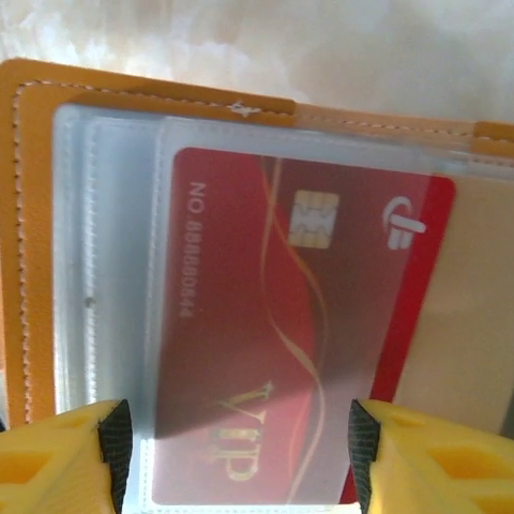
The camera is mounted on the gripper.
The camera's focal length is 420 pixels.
1. Is the red card to the left or right of the gripper in the image?
right
2. Which 3D move takes the red card at (300, 261) to the wallet at (239, 262), stated as camera left/right, up/down and forward/back distances? (in inches) Positive means right and up and forward.
(-0.5, 0.0, -0.1)
